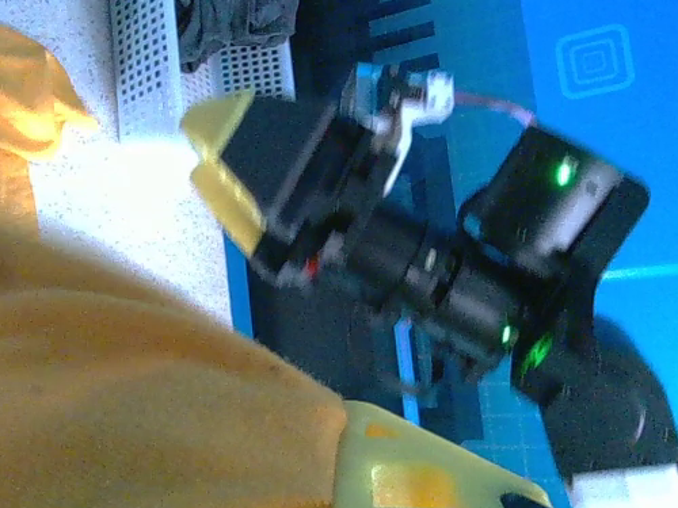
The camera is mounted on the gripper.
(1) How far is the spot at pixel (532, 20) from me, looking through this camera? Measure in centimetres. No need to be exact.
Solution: I'd estimate 63 cm.
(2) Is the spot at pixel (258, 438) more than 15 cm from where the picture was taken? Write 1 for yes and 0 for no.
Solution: 0
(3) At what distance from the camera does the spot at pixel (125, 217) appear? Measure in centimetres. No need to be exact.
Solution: About 53 cm.
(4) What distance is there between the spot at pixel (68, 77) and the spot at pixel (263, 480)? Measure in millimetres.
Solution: Roughly 497 mm.
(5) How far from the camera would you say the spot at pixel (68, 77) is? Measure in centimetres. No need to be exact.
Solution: Around 46 cm.
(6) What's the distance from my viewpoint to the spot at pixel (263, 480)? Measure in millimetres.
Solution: Estimated at 64 mm.
